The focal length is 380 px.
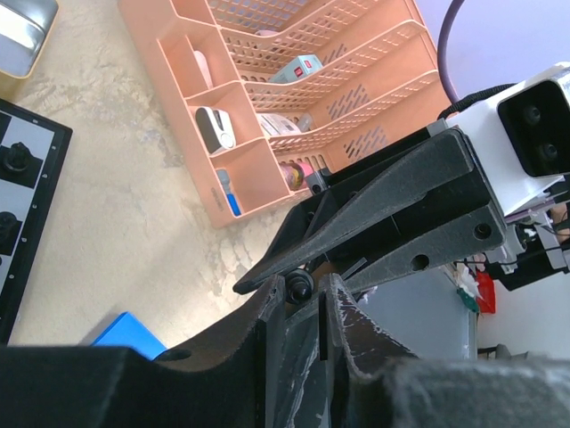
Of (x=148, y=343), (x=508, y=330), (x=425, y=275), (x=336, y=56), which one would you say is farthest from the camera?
(x=508, y=330)

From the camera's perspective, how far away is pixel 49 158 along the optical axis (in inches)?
14.89

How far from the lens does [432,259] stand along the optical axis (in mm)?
176

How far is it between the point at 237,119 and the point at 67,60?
0.642ft

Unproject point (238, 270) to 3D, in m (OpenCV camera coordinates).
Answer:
(-0.059, 0.074, 0.506)

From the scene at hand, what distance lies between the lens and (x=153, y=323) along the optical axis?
1.329 feet

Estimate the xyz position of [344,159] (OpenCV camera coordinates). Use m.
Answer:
(0.113, -0.103, 0.717)

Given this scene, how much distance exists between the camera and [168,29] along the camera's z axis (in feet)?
1.584

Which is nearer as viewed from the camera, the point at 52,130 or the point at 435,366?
the point at 435,366

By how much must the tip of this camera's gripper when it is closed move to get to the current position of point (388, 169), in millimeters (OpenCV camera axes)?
(40, -47, 29)

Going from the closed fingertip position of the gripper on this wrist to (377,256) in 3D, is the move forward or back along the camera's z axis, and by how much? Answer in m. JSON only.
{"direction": "forward", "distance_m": 0.031}

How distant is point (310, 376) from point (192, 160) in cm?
32.5

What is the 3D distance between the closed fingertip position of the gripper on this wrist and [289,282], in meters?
0.019

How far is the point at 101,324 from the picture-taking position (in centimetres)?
37.2

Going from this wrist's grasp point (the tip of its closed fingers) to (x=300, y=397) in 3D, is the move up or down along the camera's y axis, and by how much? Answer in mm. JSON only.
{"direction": "down", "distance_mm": 210}

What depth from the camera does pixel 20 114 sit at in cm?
37.4

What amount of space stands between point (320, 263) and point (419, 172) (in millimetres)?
72

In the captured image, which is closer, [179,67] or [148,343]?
[148,343]

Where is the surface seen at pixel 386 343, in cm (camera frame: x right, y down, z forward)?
(2.1, 2.7, 7.8)

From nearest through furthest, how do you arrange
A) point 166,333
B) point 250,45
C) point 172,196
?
1. point 166,333
2. point 172,196
3. point 250,45

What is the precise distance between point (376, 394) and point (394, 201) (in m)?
0.148

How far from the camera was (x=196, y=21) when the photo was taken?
0.485 meters

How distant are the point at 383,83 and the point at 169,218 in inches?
16.46

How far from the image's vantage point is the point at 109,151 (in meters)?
0.442

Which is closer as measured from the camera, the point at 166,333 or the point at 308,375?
the point at 166,333

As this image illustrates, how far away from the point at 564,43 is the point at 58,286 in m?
0.779

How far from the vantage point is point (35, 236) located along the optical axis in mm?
347
